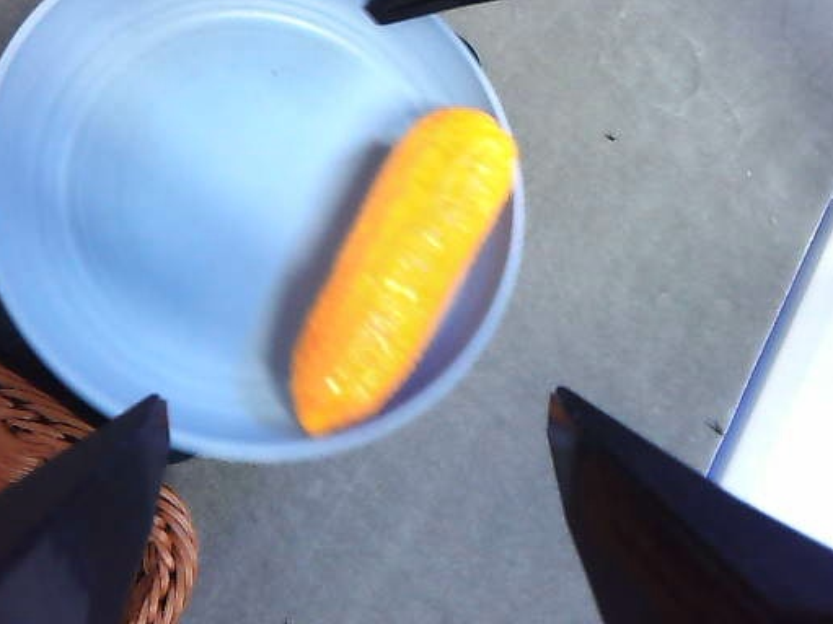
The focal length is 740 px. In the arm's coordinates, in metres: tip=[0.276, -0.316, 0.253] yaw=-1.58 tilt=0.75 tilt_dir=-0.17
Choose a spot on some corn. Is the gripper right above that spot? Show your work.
Corn: at (398, 266)
Spot straight below the gripper: (294, 486)
Gap right in the image ~ 0.032 m
Gap up in the image ~ 0.075 m
Image right, in the arm's axes = (cos(yaw), sin(yaw)) = (cos(-1.58), sin(-1.58)) = (-0.009, -1.000)
Image up, in the arm's axes = (-sin(yaw), cos(yaw)) = (1.000, -0.009)
Move = gap right * image right + gap up * image up = 0.032 * (-0.009, -1.000) + 0.075 * (1.000, -0.009) = (0.075, -0.033) m
Target = tip + move = (0.276, -0.316) + (0.075, -0.033) = (0.351, -0.349) m
Length of the move = sqrt(0.075**2 + (-0.033)**2) = 0.082 m
Lined up (within 0.02 m)? 0.082 >= 0.02, so no
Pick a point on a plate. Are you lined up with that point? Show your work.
Plate: at (155, 168)
Spot straight below the gripper: (294, 486)
Gap right in the image ~ -0.065 m
Gap up in the image ~ 0.125 m
Image right, in the arm's axes = (cos(yaw), sin(yaw)) = (cos(-1.58), sin(-1.58)) = (-0.009, -1.000)
Image up, in the arm's axes = (-sin(yaw), cos(yaw)) = (1.000, -0.009)
Move = gap right * image right + gap up * image up = -0.065 * (-0.009, -1.000) + 0.125 * (1.000, -0.009) = (0.126, 0.064) m
Target = tip + move = (0.276, -0.316) + (0.126, 0.064) = (0.402, -0.252) m
Length of the move = sqrt(0.126**2 + 0.064**2) = 0.141 m
Lined up (within 0.02 m)? 0.141 >= 0.02, so no
